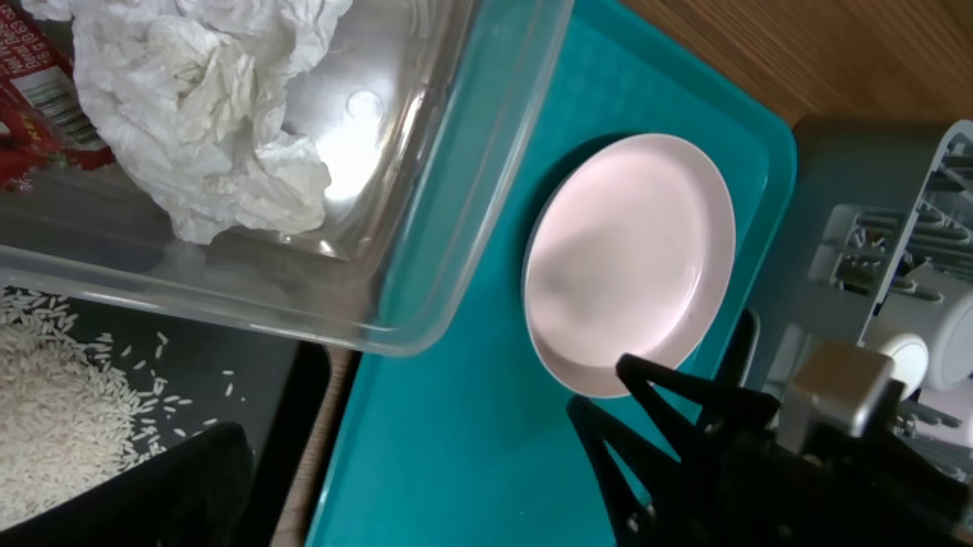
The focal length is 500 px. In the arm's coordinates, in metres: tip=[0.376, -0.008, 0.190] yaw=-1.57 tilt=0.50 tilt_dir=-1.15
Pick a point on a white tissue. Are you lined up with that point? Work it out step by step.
White tissue: at (187, 63)
Where the gripper would land: (321, 251)
Error right in the image ≈ -0.049 m
Error up in the image ≈ 0.084 m
Image right, in the arm's axes = (cos(yaw), sin(yaw)) = (cos(-1.57), sin(-1.57)) = (0.001, -1.000)
Image up, in the arm's axes = (-sin(yaw), cos(yaw)) = (1.000, 0.001)
Move = error right * image right + error up * image up = -0.049 * (0.001, -1.000) + 0.084 * (1.000, 0.001) = (0.084, 0.049) m
Goal = tip + move = (0.376, -0.008) + (0.084, 0.049) = (0.460, 0.041) m
Length of the move = sqrt(0.084^2 + 0.049^2) = 0.097 m
Lined up (within 0.02 m)? 0.097 >= 0.02, so no
